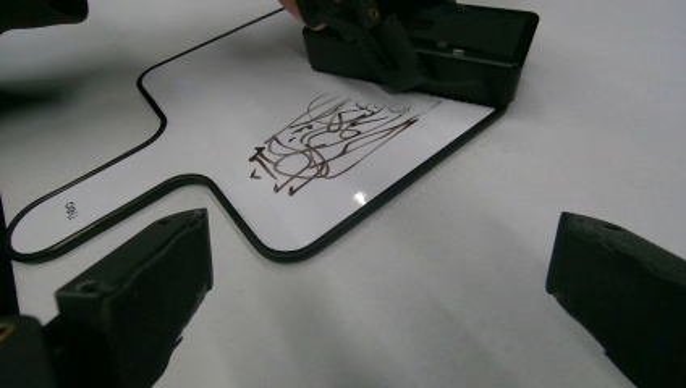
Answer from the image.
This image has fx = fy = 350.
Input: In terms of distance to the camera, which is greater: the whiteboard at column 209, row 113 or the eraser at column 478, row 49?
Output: My answer is the whiteboard.
